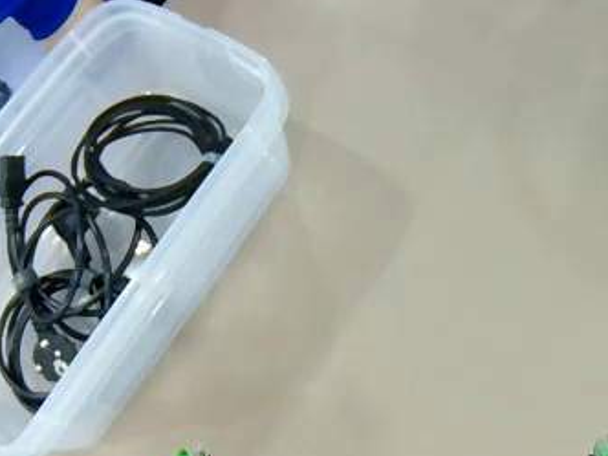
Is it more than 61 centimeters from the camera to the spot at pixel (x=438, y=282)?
Nope.
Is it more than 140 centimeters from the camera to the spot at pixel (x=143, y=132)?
Nope.
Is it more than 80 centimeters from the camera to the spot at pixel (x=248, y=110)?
Nope.
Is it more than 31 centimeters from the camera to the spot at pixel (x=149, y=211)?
Yep.
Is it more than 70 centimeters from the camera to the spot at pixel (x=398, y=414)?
Nope.
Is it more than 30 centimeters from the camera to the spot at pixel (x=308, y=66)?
Yep.
